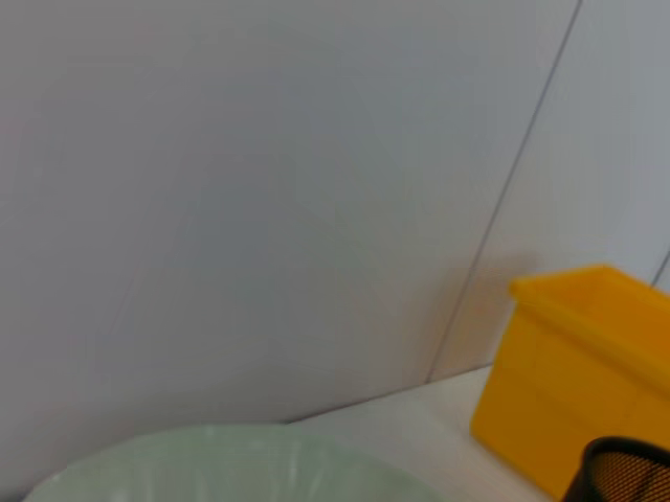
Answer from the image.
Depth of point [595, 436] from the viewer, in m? Roughly 0.387 metres
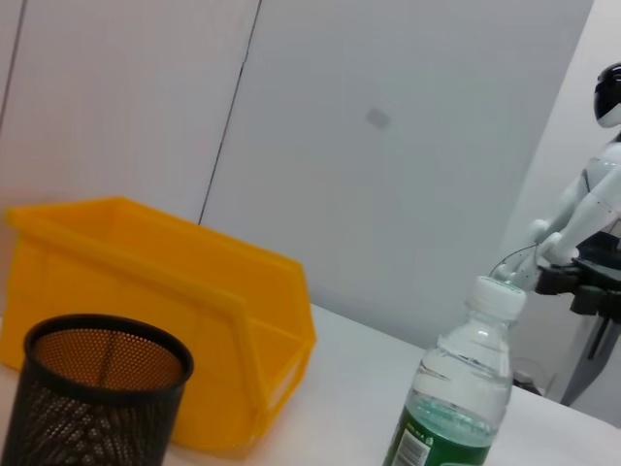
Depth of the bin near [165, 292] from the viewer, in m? Roughly 0.391 metres
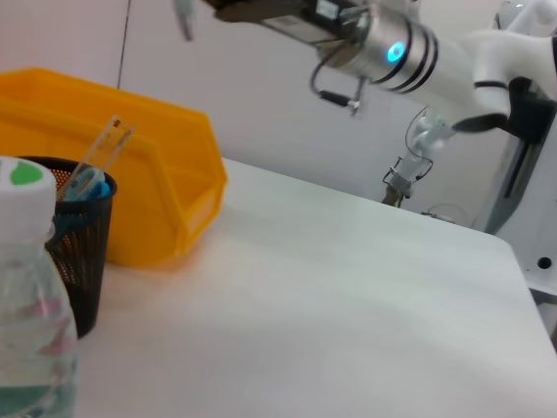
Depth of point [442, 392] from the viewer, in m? Roughly 0.451 metres
